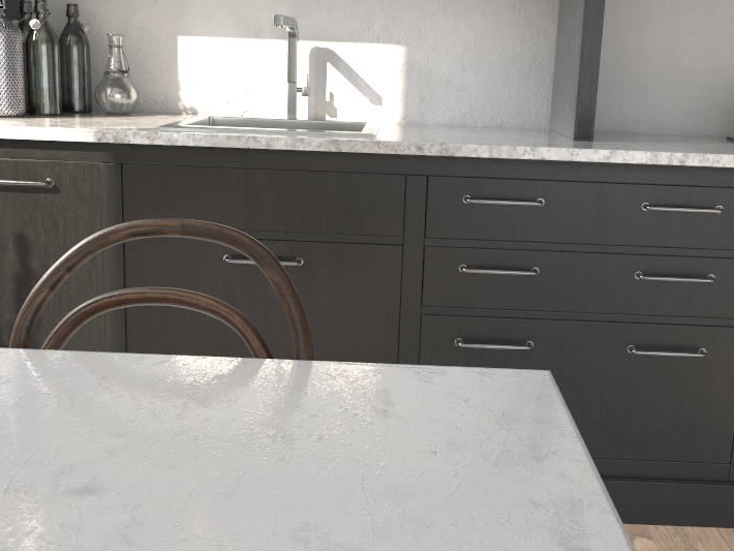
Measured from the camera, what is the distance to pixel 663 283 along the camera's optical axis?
7.21 ft

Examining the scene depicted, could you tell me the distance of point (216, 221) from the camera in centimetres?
221

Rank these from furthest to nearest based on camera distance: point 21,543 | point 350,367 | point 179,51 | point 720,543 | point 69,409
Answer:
point 179,51
point 720,543
point 350,367
point 69,409
point 21,543

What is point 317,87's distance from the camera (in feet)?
8.93

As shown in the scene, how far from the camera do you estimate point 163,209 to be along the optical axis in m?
2.20

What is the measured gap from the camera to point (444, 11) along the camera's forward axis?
266 centimetres

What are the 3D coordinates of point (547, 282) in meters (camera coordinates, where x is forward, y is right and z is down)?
(2.21, 0.44, 0.02)

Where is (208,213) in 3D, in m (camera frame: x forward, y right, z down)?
(2.20, -0.38, -0.15)

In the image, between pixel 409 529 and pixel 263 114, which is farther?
pixel 263 114

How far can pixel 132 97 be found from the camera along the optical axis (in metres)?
2.60

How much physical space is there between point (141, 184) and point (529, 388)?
4.66 ft

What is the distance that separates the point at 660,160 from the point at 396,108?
891 mm

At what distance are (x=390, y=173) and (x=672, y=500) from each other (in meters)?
1.09

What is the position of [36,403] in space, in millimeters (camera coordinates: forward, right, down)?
(928, -330, 128)

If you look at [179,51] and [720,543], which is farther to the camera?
[179,51]

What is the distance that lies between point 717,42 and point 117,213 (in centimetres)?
176

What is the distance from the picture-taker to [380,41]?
2.68 m

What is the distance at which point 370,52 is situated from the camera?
106 inches

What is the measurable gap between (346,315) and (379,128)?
56cm

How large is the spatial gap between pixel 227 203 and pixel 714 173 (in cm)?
115

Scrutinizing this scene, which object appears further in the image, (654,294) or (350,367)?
(654,294)

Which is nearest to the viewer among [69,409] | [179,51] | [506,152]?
[69,409]

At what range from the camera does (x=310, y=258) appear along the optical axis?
2.22 meters
